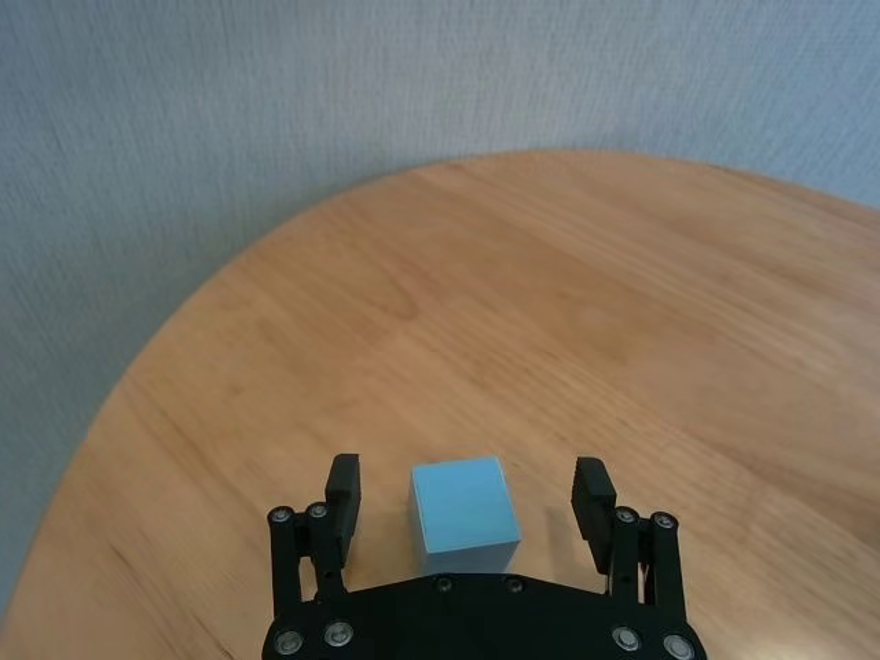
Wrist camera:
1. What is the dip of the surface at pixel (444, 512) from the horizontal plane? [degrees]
1 degree
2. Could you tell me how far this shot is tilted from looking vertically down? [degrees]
46 degrees
